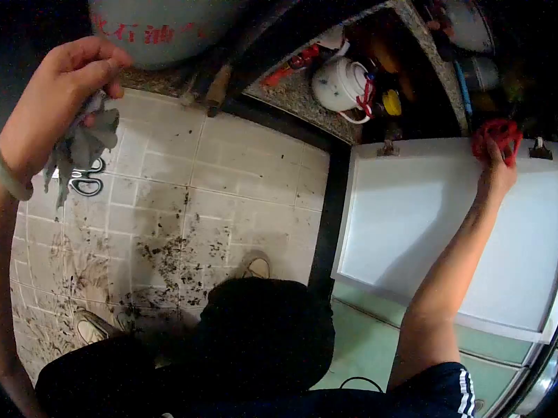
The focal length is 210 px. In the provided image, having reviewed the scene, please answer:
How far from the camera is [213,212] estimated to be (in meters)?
0.48

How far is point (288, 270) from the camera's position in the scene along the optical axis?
615 mm

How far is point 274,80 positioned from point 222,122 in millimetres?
168

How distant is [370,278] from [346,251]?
0.316 feet

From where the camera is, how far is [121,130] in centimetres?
33.4

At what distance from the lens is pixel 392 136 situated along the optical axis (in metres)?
0.44

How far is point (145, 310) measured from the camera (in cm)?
39.6

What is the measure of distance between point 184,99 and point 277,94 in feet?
0.67

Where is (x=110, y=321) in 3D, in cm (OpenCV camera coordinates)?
(-40.4, 27.0, 33.7)

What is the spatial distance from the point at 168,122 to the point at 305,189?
1.355ft

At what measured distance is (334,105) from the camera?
409 mm

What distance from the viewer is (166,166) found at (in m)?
0.41

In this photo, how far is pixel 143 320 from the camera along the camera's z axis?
0.40m

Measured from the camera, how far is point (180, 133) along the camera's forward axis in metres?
0.41

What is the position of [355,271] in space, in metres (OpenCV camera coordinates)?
(0.191, 0.156, 0.491)

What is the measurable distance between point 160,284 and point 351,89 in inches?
23.15

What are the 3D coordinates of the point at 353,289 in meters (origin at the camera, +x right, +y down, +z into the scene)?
(0.189, 0.204, 0.490)
